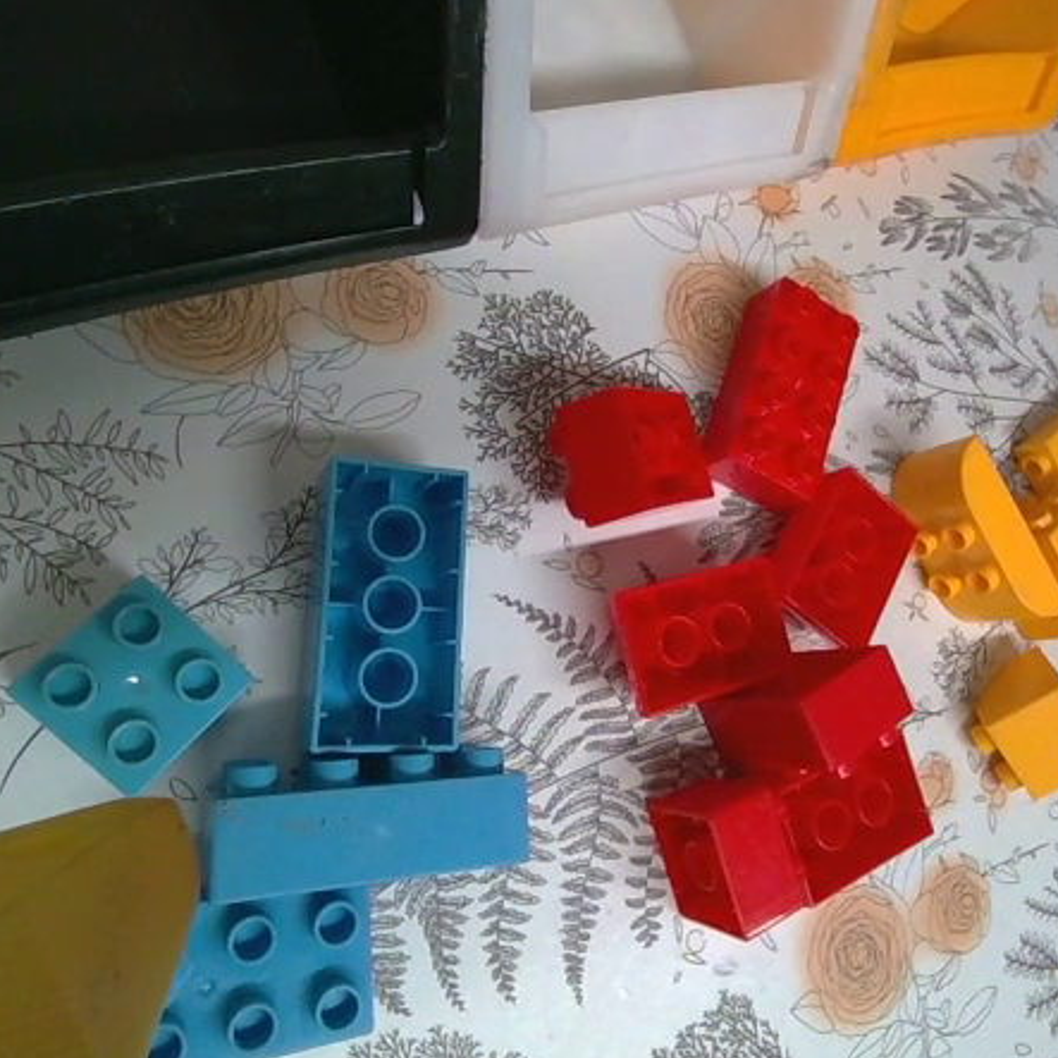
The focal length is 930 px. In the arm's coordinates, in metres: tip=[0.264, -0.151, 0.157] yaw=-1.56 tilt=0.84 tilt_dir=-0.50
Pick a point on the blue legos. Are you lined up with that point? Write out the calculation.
Blue legos: pixel (390, 600)
Going straight down, the gripper lands at: (390, 790)
Error right in the picture: about 0.000 m
Error up in the picture: about 0.041 m
Picture right, in the arm's axes = (cos(yaw), sin(yaw)) = (cos(-1.56), sin(-1.56)) = (0.011, -1.000)
Picture up, in the arm's axes = (-sin(yaw), cos(yaw)) = (1.000, 0.011)
Move = error right * picture right + error up * picture up = 0.000 * (0.011, -1.000) + 0.041 * (1.000, 0.011) = (0.041, 0.000) m
Goal = tip + move = (0.264, -0.151) + (0.041, 0.000) = (0.305, -0.151) m
Length of the move = sqrt(0.041^2 + 0.000^2) = 0.041 m
Lined up (within 0.02 m)? 0.041 >= 0.02, so no
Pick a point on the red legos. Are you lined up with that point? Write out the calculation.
Red legos: pixel (700, 636)
Going straight down, the gripper lands at: (390, 790)
Error right in the picture: about 0.079 m
Error up in the picture: about 0.035 m
Picture right, in the arm's axes = (cos(yaw), sin(yaw)) = (cos(-1.56), sin(-1.56)) = (0.011, -1.000)
Picture up, in the arm's axes = (-sin(yaw), cos(yaw)) = (1.000, 0.011)
Move = error right * picture right + error up * picture up = 0.079 * (0.011, -1.000) + 0.035 * (1.000, 0.011) = (0.036, -0.079) m
Goal = tip + move = (0.264, -0.151) + (0.036, -0.079) = (0.300, -0.230) m
Length of the move = sqrt(0.036^2 + (-0.079)^2) = 0.087 m
Lined up (within 0.02 m)? 0.087 >= 0.02, so no
